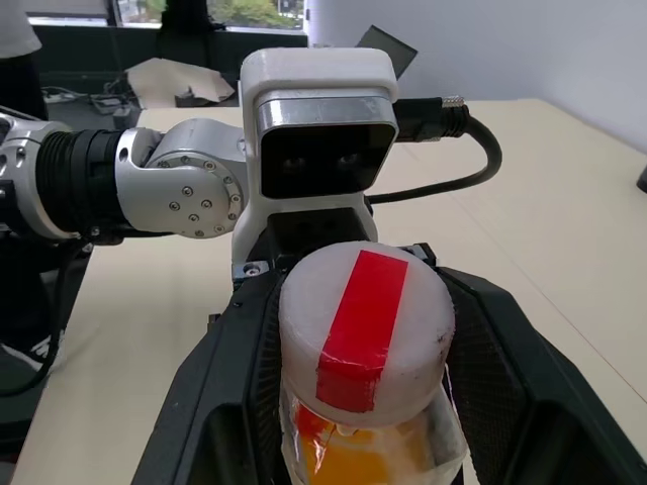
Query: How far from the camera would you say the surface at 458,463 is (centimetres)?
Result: 9.7 cm
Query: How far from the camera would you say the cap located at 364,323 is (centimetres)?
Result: 7.7 cm
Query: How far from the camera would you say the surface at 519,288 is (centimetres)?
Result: 35.0 cm
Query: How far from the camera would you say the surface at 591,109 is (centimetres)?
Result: 69.7 cm
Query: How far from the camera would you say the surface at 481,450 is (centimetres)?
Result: 7.2 cm
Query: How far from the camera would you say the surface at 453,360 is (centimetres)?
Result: 8.2 cm
